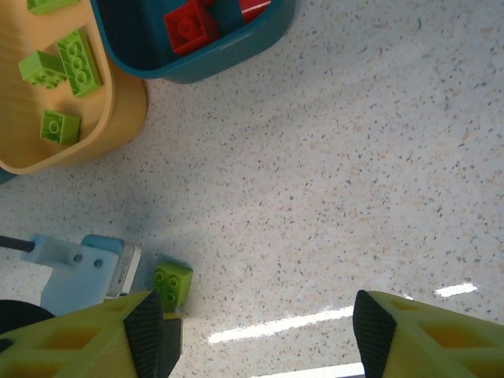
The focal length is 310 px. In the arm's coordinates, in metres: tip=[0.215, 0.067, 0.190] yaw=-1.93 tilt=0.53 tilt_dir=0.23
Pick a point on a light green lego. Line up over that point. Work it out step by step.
Light green lego: at (75, 54)
Spot straight below the gripper: (323, 227)
Offset right in the picture: about -0.250 m
Offset up in the picture: about 0.177 m
Picture right, in the arm's axes = (cos(yaw), sin(yaw)) = (cos(-1.93), sin(-1.93)) = (-0.352, -0.936)
Picture up, in the arm's axes = (-sin(yaw), cos(yaw)) = (0.936, -0.352)
Move = offset right * picture right + offset up * picture up = -0.250 * (-0.352, -0.936) + 0.177 * (0.936, -0.352) = (0.254, 0.172) m
Goal = tip + move = (0.215, 0.067) + (0.254, 0.172) = (0.469, 0.239) m
Length of the move = sqrt(0.254^2 + 0.172^2) = 0.307 m
Lined up before moving (within 0.02 m)? 0.307 >= 0.02, so no
